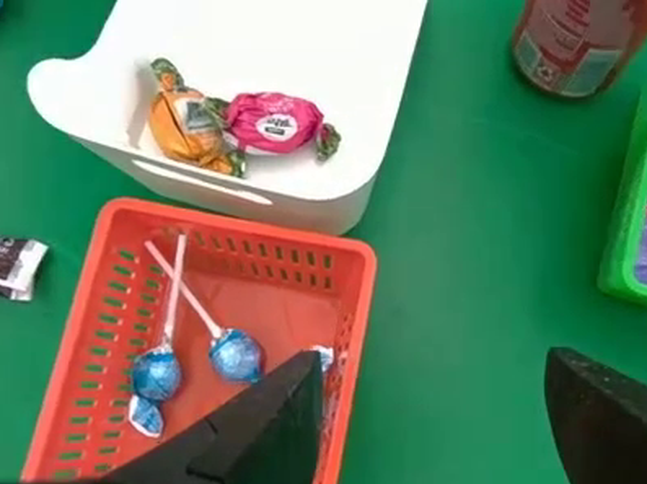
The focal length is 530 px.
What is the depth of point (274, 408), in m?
0.08
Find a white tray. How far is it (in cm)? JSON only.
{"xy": [318, 49], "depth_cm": 28.7}
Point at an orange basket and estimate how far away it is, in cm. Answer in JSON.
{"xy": [281, 282], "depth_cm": 25.9}
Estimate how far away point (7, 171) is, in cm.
27.3
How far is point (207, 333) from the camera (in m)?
0.26
